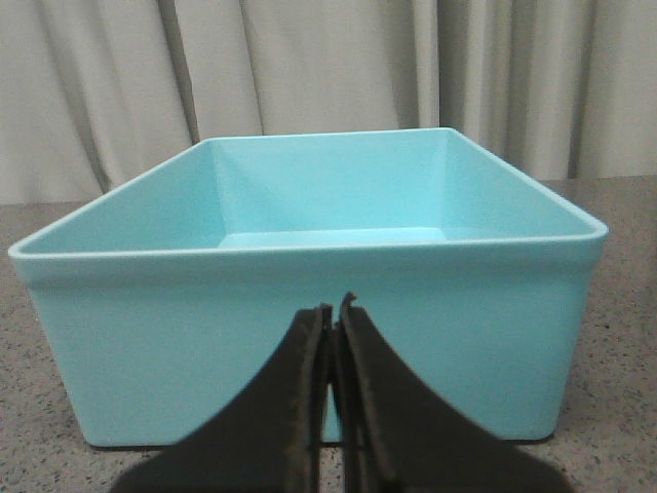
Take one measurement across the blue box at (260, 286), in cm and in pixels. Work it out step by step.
Actual span ≈ 22.1 cm
Edge pixels: (28, 290), (589, 282)
Span in the image = √((589 − 28)² + (290 − 282)²) = 561 px
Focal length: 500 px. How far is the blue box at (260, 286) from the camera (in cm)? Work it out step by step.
Depth = focal length × actual span / span in the image = 500 × 22.1 / 561 = 19.7 cm
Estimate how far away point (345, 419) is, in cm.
10.2
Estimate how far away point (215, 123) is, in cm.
65.4
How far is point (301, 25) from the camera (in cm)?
63.1
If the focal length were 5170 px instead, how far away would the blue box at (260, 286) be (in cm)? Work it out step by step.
Depth = focal length × actual span / span in the image = 5170 × 22.1 / 561 = 203.7 cm
